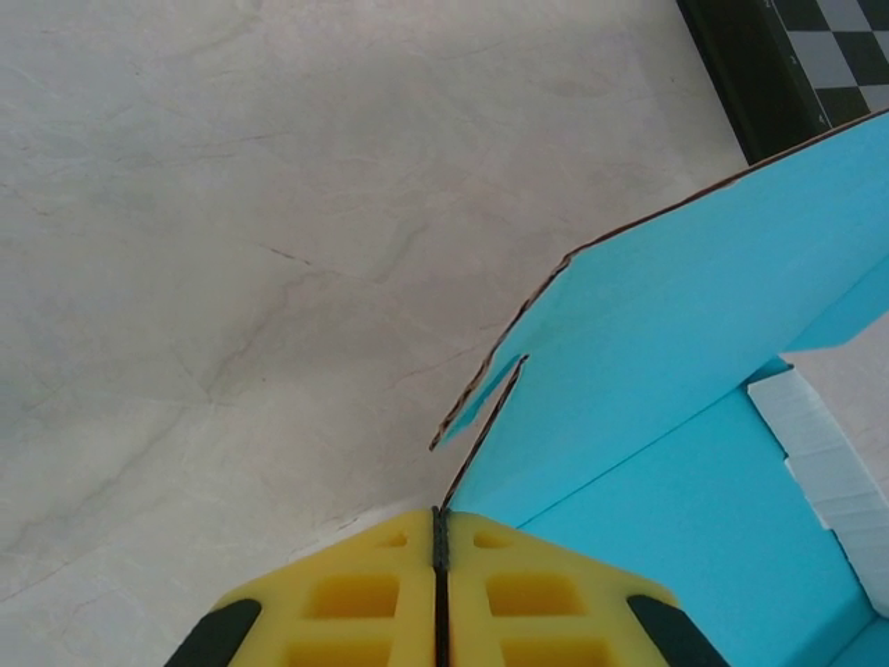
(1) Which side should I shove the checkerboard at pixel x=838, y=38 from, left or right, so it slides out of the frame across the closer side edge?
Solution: left
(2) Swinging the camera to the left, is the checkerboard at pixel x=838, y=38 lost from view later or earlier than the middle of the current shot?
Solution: earlier
